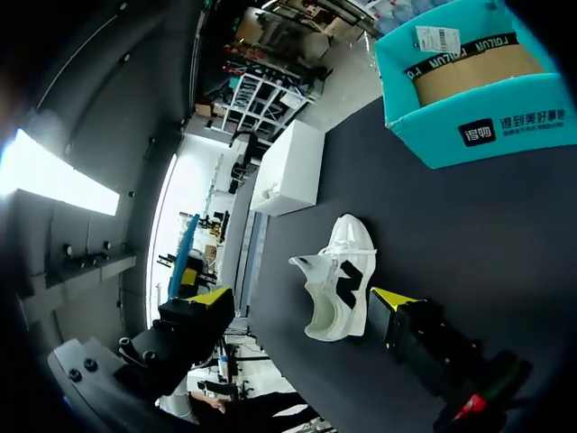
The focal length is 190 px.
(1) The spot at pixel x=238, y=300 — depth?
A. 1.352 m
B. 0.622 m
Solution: A. 1.352 m
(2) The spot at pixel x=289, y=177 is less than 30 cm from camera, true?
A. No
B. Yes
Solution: A. No
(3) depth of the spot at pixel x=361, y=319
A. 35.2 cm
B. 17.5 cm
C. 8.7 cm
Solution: A. 35.2 cm
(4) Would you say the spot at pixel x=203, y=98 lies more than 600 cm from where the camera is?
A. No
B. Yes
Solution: A. No
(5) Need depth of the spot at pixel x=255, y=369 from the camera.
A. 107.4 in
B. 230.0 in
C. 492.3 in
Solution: A. 107.4 in
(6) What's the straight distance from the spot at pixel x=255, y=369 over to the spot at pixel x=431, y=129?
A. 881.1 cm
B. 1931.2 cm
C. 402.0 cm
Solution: C. 402.0 cm
